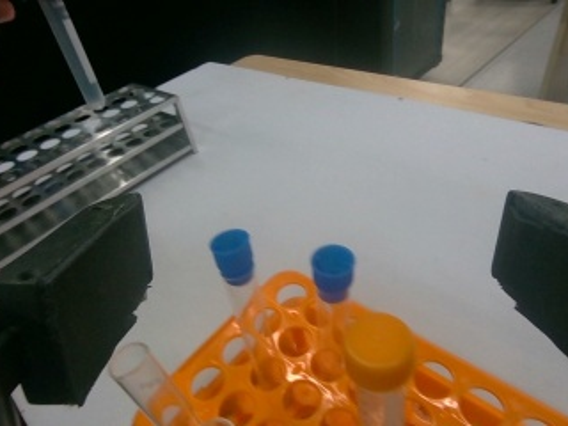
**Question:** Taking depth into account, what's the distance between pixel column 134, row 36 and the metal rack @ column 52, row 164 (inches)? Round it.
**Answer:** 32

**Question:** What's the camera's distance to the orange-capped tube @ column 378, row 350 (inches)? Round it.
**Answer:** 4

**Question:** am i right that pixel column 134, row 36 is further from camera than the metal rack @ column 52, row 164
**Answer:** Yes.

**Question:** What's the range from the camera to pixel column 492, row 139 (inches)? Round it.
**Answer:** 16

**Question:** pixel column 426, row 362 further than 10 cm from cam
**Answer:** Yes.

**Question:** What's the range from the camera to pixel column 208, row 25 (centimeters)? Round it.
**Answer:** 117

